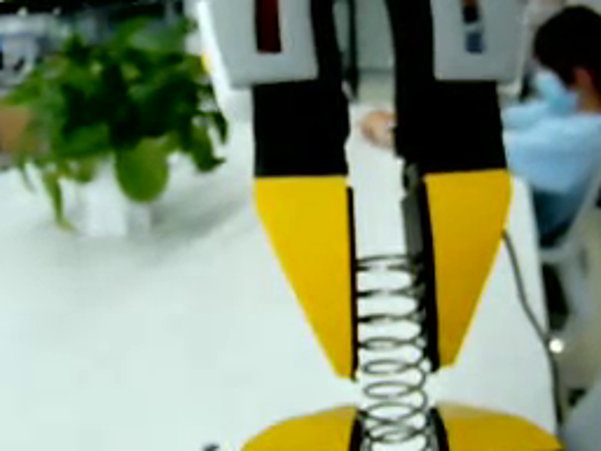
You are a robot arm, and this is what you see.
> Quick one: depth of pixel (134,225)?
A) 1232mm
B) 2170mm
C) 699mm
C) 699mm
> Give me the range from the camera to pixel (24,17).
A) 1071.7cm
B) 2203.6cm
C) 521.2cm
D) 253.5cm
C) 521.2cm
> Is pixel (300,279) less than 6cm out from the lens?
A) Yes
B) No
B) No
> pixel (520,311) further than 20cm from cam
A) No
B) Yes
B) Yes
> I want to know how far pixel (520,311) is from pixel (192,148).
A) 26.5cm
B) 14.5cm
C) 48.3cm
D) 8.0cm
C) 48.3cm
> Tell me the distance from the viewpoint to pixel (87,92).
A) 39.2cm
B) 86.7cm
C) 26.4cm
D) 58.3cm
D) 58.3cm
